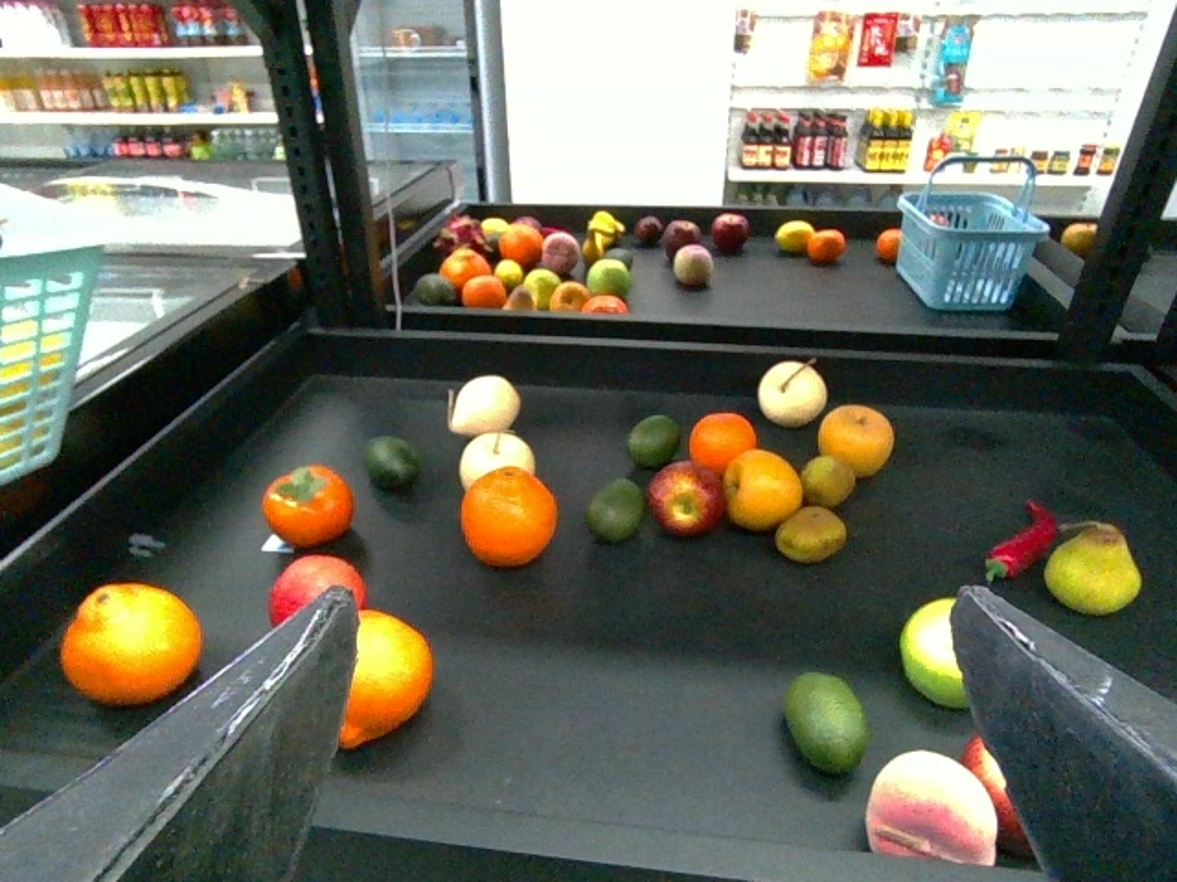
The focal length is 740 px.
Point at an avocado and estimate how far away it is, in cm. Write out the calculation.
Location: (824, 719)
Endpoints: (826, 673), (826, 774)
Size in pixels = 774 − 673 = 101 px
Actual size ≈ 7.1 cm
Distance = focal length × actual size / size in pixels = 740 × 7.1 / 101 = 52.0 cm
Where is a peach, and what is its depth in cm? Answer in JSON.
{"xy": [929, 809], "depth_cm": 43.7}
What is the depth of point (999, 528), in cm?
77.1
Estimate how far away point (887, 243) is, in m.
1.649
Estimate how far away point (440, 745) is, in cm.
55.5
